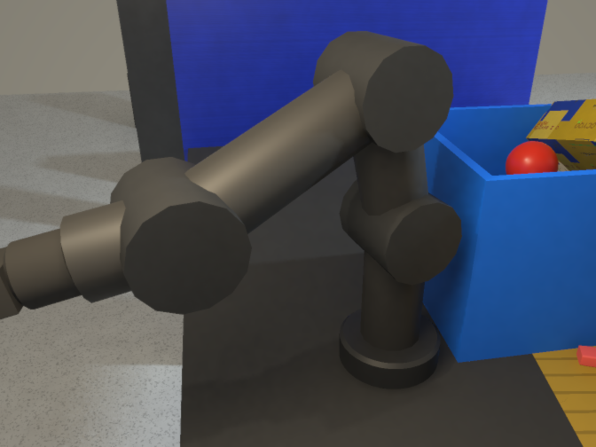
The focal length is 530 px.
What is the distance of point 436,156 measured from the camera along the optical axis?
23.93 inches

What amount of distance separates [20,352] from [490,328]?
150.4 cm

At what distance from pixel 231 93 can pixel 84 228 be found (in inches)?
35.68

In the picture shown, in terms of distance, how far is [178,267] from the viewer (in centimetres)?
36.0

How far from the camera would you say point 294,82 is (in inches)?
48.63

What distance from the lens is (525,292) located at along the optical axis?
556 mm

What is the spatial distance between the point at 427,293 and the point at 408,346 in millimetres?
128

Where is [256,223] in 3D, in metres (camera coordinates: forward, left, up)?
(0.404, 0.031, 0.000)

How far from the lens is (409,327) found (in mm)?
548

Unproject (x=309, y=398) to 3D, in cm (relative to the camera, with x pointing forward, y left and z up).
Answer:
(54.8, -1.2, -18.0)

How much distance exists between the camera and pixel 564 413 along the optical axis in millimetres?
519

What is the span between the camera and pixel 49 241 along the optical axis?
372 mm

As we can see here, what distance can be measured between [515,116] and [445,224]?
335 mm

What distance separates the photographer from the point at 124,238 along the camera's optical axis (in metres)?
0.35

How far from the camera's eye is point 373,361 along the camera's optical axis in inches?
21.45

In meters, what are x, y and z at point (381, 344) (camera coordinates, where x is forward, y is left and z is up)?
(0.558, -0.089, -0.128)

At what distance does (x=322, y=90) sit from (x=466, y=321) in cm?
30.4
